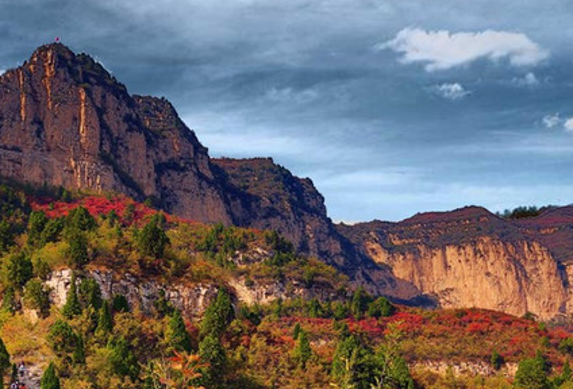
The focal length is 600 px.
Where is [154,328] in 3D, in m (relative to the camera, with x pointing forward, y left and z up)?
(38.73, 8.68, -8.86)

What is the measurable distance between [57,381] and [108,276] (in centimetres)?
1316

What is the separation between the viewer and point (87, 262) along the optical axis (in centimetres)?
4231

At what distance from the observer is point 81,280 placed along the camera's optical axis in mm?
39908

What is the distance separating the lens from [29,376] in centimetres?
3224

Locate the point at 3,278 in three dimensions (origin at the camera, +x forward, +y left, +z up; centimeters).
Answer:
(4164, 2032, -610)

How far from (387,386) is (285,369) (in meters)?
31.3

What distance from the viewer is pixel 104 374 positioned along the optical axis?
105ft

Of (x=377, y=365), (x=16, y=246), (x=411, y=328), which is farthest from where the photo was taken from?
(x=411, y=328)

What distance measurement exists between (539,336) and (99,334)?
46.6m

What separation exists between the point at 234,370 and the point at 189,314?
12585mm

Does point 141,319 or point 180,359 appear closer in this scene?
point 180,359

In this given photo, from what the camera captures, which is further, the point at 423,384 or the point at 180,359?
the point at 423,384

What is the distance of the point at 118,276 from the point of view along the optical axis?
43.0 meters

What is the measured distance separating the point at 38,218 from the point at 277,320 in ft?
103

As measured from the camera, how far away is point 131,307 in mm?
42873

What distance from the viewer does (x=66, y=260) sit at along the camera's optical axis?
137 ft

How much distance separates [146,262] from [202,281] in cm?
625

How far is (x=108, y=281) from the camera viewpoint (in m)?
42.0

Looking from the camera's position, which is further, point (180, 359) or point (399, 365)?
point (399, 365)

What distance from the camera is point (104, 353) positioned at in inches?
1294

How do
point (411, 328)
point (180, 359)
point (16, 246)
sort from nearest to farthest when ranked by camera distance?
1. point (180, 359)
2. point (16, 246)
3. point (411, 328)

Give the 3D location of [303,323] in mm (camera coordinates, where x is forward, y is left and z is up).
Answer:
(65793, -1735, -14187)
